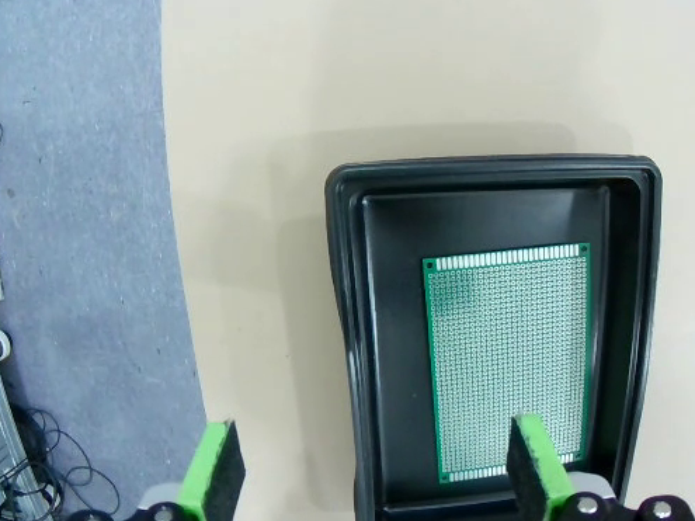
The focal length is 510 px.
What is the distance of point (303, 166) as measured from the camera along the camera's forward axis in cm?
21.3

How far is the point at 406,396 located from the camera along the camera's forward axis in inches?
9.13

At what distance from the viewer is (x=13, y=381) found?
1.177 meters

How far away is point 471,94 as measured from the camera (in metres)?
0.205

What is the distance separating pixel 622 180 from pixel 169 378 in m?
1.139

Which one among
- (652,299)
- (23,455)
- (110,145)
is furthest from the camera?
(23,455)

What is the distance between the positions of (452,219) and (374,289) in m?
0.046

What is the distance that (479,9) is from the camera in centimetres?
19.7

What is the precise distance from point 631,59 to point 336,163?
147 mm

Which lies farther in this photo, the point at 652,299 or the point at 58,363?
the point at 58,363

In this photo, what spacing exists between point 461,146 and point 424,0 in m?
0.066

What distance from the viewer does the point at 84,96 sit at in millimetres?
1005

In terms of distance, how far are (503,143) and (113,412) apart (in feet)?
4.121

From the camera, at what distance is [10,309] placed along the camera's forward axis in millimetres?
1128

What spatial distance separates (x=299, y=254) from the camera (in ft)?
0.724

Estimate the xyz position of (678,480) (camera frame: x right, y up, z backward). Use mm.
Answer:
(203, -136, -245)

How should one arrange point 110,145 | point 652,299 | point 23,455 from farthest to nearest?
point 23,455, point 110,145, point 652,299

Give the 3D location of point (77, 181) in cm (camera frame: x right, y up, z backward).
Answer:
(-62.1, 18.2, -104.9)

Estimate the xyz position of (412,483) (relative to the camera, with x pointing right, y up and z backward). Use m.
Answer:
(0.032, -0.114, -0.242)

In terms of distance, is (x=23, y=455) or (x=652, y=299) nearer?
(x=652, y=299)

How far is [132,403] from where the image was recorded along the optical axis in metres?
1.165

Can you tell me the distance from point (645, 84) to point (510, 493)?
0.719ft

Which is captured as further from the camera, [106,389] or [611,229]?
[106,389]
